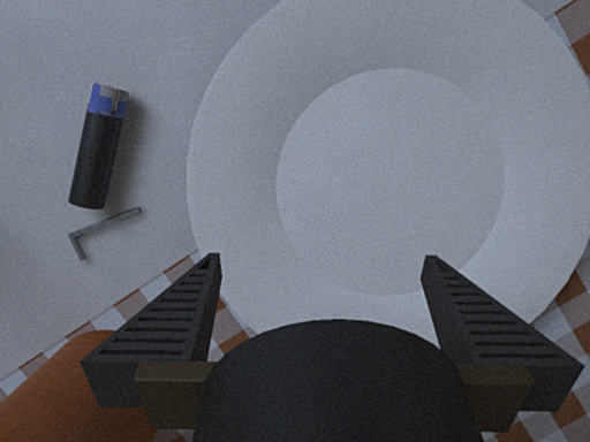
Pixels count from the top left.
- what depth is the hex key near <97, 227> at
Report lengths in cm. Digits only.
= 24.9
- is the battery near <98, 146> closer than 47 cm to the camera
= Yes.
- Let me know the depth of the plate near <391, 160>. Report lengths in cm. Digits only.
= 24.1
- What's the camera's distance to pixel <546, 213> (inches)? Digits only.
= 9.4
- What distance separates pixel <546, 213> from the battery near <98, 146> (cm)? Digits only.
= 24.2
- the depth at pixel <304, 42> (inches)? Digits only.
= 8.8
